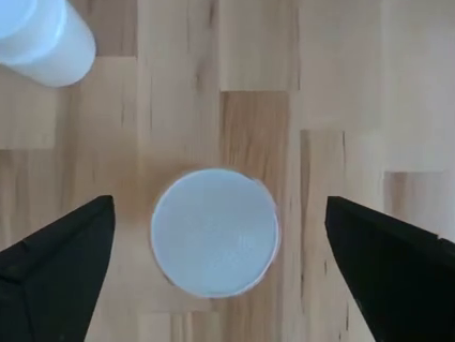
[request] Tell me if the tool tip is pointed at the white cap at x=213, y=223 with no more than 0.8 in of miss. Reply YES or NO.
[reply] YES.
